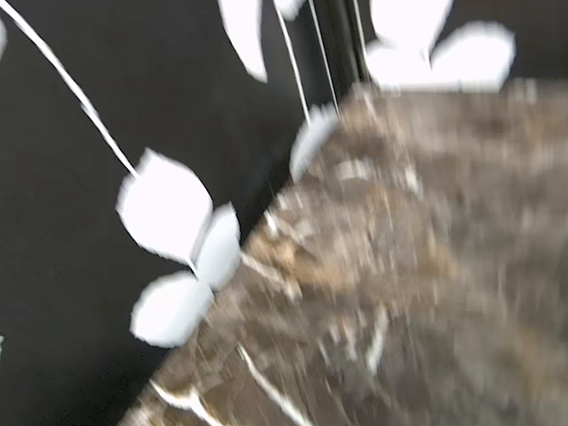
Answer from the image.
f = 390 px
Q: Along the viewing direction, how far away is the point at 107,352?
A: 283 millimetres
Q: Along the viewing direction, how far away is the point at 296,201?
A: 359 millimetres
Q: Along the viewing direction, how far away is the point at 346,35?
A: 422 millimetres
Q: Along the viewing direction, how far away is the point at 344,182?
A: 355 millimetres
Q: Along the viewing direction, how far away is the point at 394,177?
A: 341 millimetres
